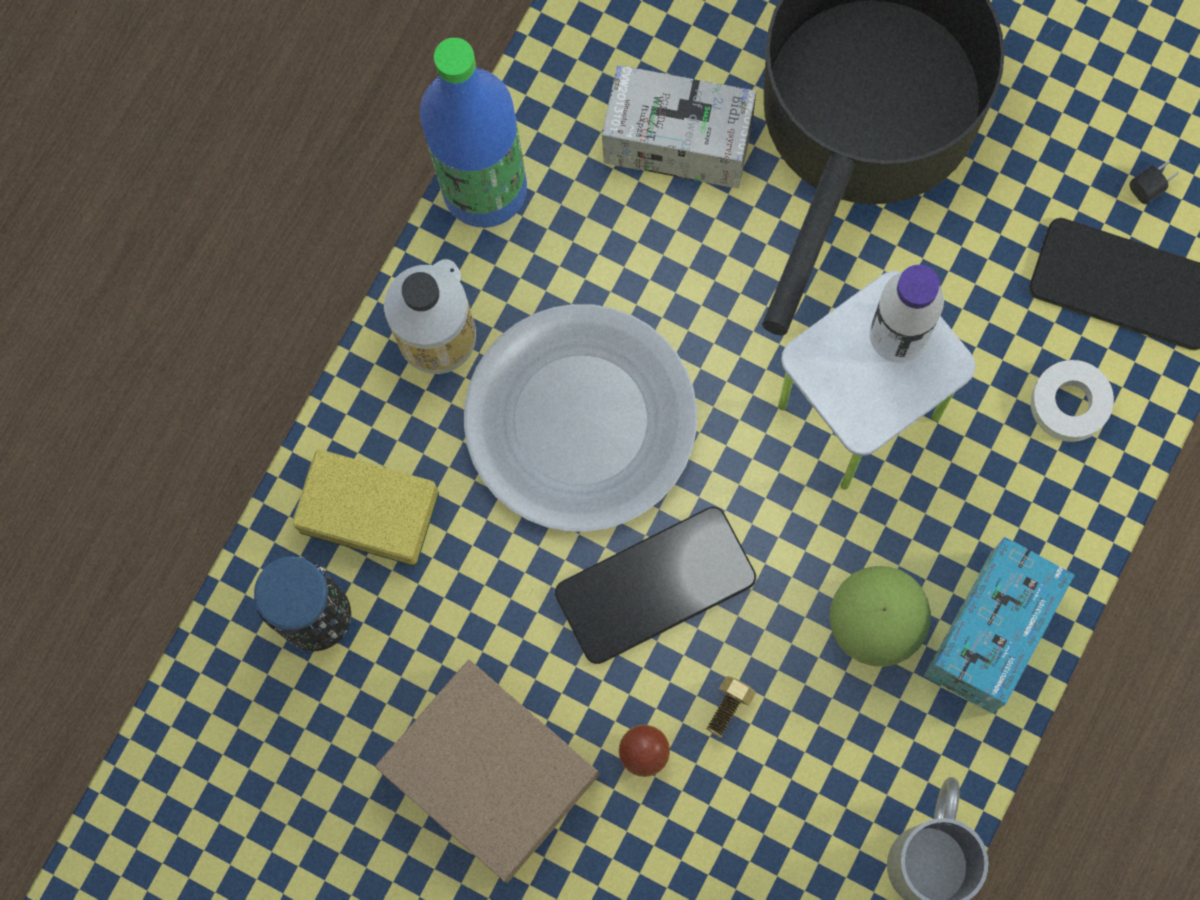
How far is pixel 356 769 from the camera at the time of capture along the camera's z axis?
1.859m

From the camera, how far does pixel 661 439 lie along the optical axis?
1.902 m

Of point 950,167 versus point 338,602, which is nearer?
point 338,602

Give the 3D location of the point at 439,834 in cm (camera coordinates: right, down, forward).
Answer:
(-13.4, 32.1, 184.6)

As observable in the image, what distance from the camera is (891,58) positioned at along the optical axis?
197.7 cm

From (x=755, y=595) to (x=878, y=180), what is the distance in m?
0.368

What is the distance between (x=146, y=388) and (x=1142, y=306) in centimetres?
122.1

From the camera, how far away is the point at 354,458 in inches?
75.44

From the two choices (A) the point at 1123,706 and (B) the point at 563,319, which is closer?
(B) the point at 563,319

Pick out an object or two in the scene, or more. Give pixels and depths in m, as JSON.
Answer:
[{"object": "phone", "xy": [655, 585], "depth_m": 1.877}, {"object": "plug", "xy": [1150, 184], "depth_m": 1.923}]

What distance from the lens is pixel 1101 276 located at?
1925 millimetres

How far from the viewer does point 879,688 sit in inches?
73.32

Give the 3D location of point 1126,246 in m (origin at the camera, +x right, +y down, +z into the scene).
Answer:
(0.459, -0.177, 1.930)

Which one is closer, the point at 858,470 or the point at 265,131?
the point at 858,470

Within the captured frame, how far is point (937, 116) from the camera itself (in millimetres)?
1964

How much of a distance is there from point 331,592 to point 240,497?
0.834 metres

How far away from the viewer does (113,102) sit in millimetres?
2687

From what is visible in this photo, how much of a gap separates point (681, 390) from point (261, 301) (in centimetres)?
87.2
